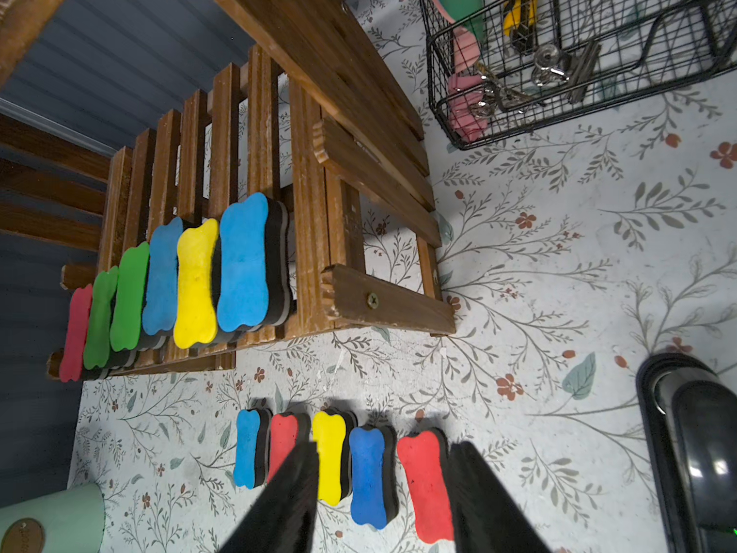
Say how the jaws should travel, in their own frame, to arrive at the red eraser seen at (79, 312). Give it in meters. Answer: 0.256 to the left, then 0.061 down, then 0.163 forward
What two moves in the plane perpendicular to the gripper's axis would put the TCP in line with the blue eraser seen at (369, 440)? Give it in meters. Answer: 0.015 to the left, then 0.162 down
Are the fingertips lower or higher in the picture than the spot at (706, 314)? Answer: Lower
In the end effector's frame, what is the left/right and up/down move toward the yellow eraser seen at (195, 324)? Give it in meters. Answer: 0.113 to the left, then 0.024 down
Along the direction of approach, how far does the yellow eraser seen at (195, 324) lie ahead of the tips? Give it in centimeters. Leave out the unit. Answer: 9.5
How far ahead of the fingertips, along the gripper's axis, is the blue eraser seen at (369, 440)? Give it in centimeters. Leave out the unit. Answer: 13.1
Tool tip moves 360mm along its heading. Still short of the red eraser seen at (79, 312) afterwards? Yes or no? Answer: No
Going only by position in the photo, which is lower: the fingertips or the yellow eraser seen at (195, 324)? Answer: The fingertips
